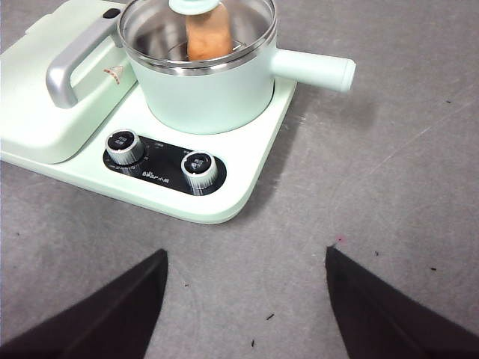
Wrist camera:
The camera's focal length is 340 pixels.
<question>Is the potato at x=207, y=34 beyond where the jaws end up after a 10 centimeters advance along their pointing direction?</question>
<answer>yes</answer>
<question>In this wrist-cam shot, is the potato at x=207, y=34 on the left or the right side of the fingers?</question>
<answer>left</answer>
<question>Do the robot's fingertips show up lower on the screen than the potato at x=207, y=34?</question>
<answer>yes</answer>
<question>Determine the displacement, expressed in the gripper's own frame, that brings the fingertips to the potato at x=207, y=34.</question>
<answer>3.8 centimeters to the left, then 8.4 centimeters up, then 26.1 centimeters forward</answer>
